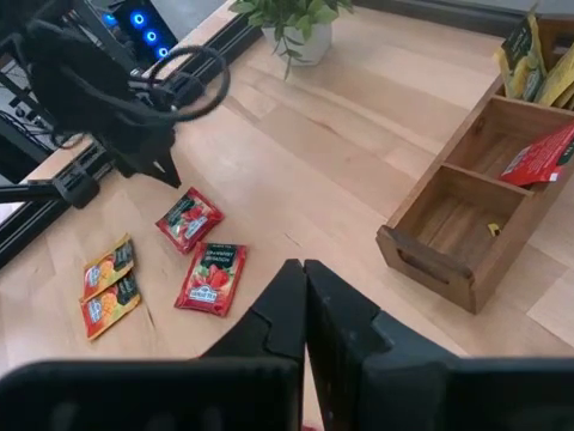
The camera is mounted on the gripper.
From the camera's view, which side of the red tea sachet @ (541, 161) should you push, left or right, to slide it away from the red packet @ (217, 267)? Answer: Left.
From the camera's own point of view, is the red tea sachet @ (541, 161) toward its right or left? Answer: Right.
